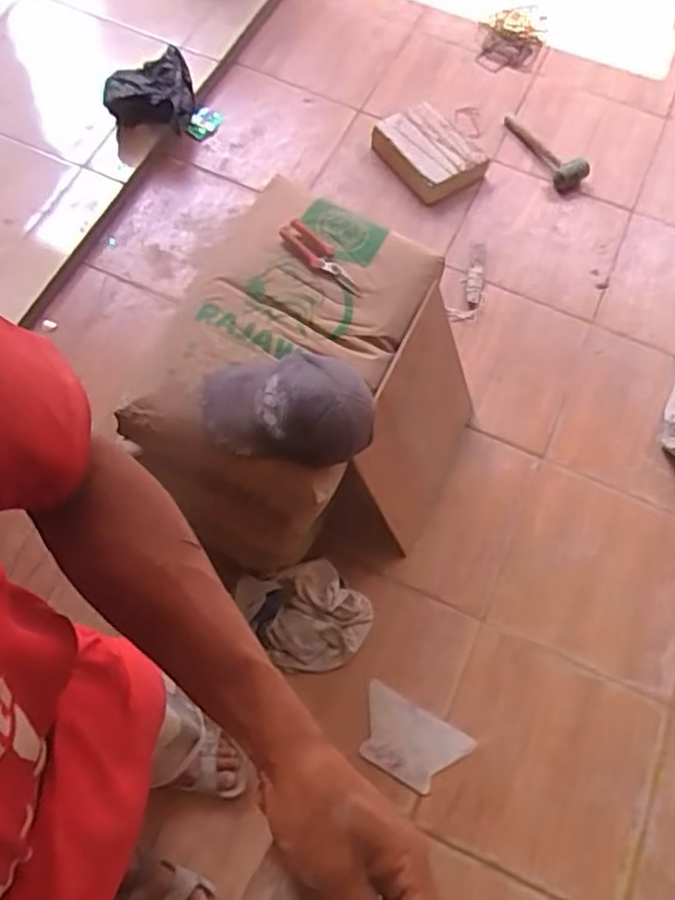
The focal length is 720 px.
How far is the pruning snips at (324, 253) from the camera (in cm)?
125.9
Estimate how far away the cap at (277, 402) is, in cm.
110.3
